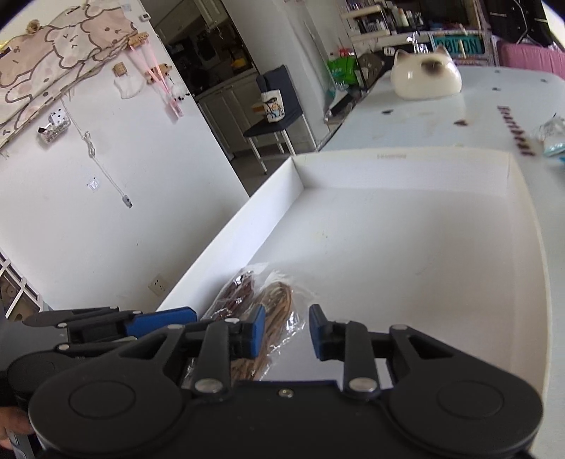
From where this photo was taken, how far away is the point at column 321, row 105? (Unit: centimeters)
193.7

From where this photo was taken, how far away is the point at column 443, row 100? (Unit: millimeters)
430

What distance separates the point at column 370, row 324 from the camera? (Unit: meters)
0.179

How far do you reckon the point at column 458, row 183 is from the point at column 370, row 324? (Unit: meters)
0.178

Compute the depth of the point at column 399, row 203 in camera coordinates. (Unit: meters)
0.258

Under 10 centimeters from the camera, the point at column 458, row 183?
Nope

